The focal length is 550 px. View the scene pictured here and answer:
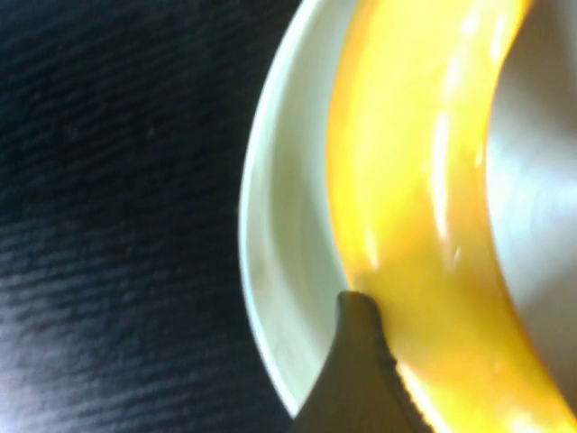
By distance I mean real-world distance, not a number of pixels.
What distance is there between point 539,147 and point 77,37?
12.0cm

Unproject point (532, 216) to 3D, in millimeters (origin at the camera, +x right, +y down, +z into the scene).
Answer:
(63, -3, 141)

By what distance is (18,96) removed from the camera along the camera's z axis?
0.472ft

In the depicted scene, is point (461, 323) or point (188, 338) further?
point (188, 338)

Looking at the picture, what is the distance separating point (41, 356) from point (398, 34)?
129 mm

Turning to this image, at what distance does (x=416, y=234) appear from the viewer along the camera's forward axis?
0.358ft

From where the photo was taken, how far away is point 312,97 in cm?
13.6

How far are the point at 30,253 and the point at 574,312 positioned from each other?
148 millimetres

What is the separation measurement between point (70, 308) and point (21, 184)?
0.04 m

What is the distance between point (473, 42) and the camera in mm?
103

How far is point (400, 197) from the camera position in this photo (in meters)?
0.11

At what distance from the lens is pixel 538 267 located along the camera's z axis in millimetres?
144

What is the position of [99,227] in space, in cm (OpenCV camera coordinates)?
(-5.1, 0.0, 15.0)

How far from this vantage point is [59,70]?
143 millimetres

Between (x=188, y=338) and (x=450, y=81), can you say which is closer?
(x=450, y=81)

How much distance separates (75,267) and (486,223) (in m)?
0.11

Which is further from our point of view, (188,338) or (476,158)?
(188,338)

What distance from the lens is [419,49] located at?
10.4cm

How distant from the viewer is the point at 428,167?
0.350ft

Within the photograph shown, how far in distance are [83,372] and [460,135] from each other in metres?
0.12

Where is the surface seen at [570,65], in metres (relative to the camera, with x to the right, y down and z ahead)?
(0.069, -0.039, 0.133)
